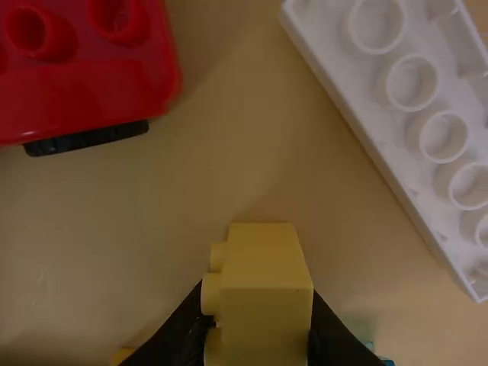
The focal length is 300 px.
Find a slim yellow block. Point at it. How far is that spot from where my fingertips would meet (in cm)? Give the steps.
Where the fingertips would meet: pixel (252, 293), depth: about 9.5 cm
Slim yellow block: pixel (258, 290), depth: about 6.1 cm
Ahead = object depth - fingertip depth = 6.1 - 9.5 = -3.4 cm
Right of the fingertips: about 0.1 cm
Down from the fingertips: about -1.3 cm
Total distance = sqrt(ahead^2 + right^2 + down^2) = sqrt((-3.4)^2 + 0.1^2 + (-1.3)^2) = 3.6 cm
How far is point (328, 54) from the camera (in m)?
0.071
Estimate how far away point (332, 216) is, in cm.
9.1
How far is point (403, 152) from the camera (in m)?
0.077
